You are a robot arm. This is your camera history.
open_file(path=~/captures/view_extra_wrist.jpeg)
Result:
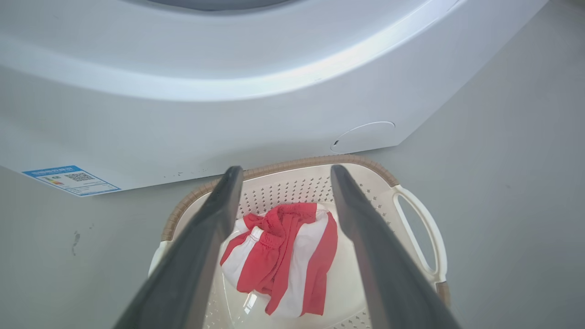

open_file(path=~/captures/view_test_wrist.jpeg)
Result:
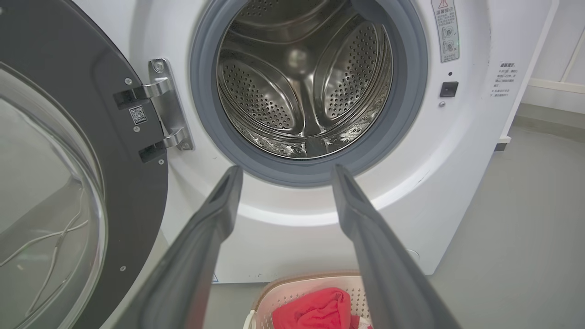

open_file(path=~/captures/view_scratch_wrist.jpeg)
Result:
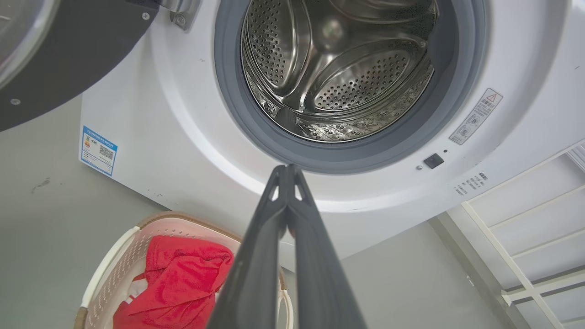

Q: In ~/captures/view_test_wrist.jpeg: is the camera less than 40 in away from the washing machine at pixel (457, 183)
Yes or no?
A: yes
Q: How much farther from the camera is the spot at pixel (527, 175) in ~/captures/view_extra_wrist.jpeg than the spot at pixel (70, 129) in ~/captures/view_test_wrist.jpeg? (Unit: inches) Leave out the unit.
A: 11.7
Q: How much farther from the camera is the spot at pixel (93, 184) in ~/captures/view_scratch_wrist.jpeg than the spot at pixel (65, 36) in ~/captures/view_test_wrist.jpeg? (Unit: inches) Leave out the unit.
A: 11.1
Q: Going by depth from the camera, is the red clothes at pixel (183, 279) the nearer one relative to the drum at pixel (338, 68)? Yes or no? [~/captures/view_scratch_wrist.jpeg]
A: yes
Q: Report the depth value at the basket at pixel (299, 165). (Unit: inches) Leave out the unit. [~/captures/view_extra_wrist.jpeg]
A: 12.2
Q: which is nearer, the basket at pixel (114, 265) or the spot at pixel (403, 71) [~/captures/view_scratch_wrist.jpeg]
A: basket at pixel (114, 265)
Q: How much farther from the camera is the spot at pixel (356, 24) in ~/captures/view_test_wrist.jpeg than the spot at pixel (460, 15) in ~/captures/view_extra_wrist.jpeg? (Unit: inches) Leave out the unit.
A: 17.1
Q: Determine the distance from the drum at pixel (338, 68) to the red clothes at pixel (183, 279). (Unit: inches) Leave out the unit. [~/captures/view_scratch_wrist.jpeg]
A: 25.7
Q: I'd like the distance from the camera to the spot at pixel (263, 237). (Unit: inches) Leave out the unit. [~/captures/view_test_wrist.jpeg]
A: 18.5
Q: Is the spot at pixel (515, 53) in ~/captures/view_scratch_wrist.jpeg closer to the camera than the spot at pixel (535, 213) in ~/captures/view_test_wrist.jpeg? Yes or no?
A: yes
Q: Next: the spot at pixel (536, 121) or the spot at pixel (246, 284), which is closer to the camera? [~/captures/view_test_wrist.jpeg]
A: spot at pixel (246, 284)
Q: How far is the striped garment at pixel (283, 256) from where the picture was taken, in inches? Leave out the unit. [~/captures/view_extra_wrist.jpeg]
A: 12.8
